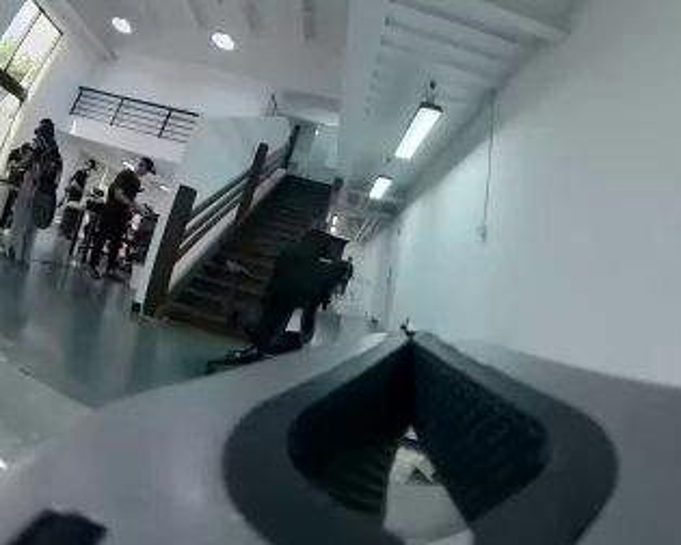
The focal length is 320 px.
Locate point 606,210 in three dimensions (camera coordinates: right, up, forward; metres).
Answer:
(1.075, 0.192, 1.045)

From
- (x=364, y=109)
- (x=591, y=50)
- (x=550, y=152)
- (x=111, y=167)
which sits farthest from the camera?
(x=111, y=167)

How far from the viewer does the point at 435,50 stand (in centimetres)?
197.6

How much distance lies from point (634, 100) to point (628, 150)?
0.219m

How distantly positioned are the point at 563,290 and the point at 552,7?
1659 millimetres

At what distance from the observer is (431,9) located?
5.267 feet

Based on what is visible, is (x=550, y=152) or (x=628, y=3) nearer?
(x=628, y=3)

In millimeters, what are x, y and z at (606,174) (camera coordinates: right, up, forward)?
(1105, 353, 1035)

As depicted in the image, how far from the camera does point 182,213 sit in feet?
10.367

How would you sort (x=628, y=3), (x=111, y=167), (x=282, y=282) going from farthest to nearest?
(x=111, y=167) → (x=282, y=282) → (x=628, y=3)

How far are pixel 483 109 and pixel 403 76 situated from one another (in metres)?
0.820

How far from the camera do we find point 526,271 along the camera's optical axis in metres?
1.651

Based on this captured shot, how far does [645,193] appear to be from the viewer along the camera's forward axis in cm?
83.5

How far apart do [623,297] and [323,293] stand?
1599 millimetres

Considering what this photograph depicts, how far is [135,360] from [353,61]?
2.594 m

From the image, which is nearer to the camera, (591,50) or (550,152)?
(591,50)

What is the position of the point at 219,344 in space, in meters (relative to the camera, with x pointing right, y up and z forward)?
(-1.043, -0.645, 2.944)

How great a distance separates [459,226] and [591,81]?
1807 mm

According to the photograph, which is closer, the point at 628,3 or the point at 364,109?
the point at 628,3

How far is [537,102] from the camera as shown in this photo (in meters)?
1.594

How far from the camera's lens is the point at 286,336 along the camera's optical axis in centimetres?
211.0

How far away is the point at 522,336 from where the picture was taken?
1.628 metres

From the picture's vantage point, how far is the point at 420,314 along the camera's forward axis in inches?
142.44
